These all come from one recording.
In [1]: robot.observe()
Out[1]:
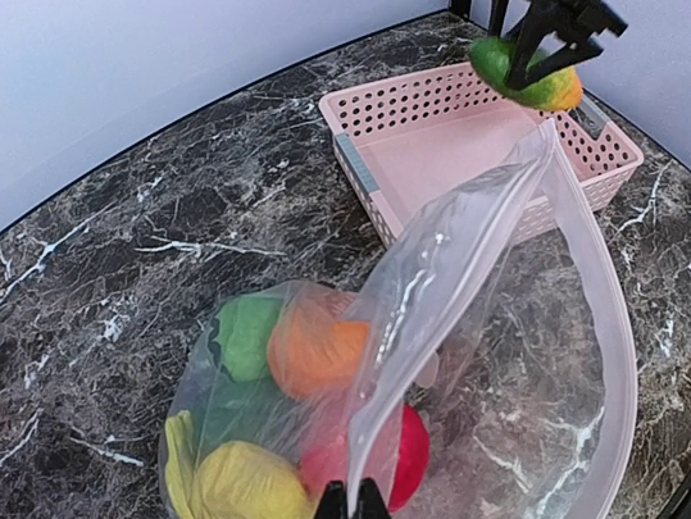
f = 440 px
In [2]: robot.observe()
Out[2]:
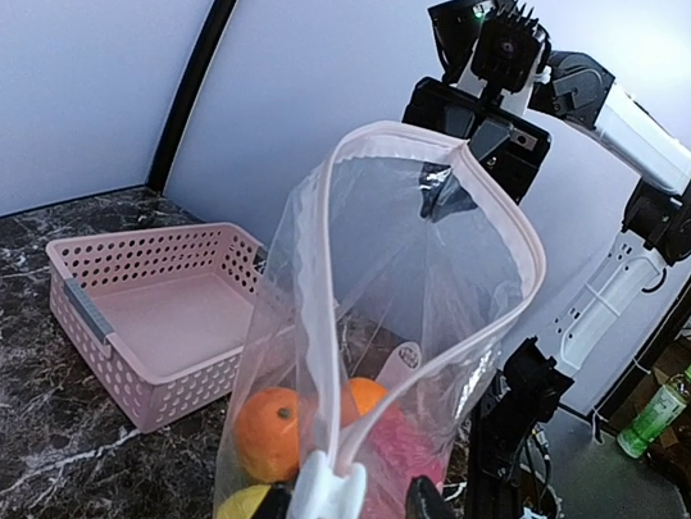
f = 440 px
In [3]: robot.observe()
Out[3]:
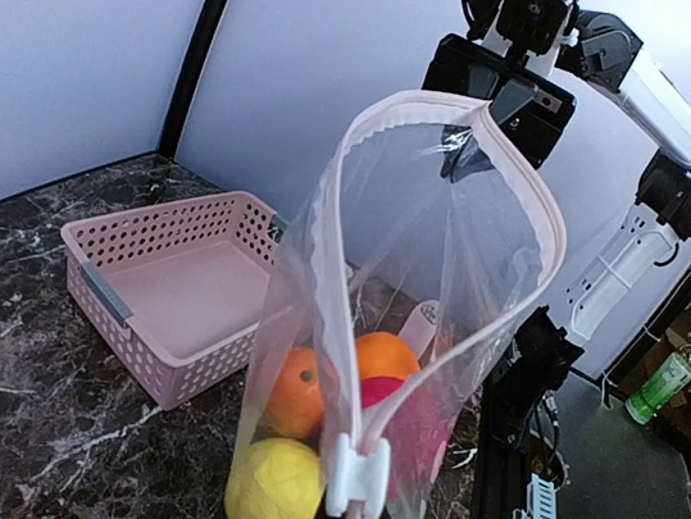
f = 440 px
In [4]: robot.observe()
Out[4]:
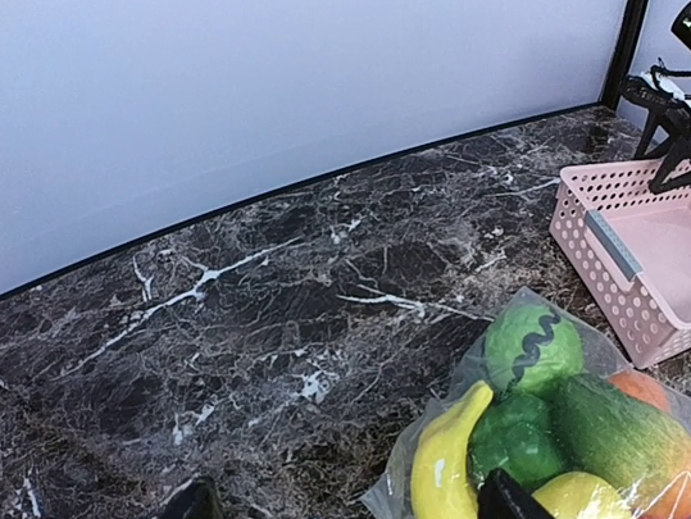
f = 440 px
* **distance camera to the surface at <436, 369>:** 353 mm
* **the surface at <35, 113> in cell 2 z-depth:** 490 mm
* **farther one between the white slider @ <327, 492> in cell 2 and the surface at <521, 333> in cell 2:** the surface at <521, 333> in cell 2
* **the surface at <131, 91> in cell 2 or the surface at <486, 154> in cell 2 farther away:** the surface at <131, 91> in cell 2
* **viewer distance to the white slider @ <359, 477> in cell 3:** 71 mm
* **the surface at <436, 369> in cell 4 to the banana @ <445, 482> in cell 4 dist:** 142 mm
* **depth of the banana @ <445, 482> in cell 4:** 216 mm
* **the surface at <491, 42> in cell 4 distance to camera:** 543 mm
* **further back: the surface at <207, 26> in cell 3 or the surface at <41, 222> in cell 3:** the surface at <207, 26> in cell 3
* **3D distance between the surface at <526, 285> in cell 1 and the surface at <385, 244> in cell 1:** 143 mm
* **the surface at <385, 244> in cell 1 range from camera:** 420 mm
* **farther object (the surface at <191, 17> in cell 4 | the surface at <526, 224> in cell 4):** the surface at <526, 224> in cell 4
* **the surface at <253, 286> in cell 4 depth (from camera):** 417 mm
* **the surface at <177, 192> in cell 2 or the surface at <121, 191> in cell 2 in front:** the surface at <121, 191> in cell 2
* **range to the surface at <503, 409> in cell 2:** 543 mm
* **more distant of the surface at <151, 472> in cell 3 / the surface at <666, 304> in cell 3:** the surface at <666, 304> in cell 3
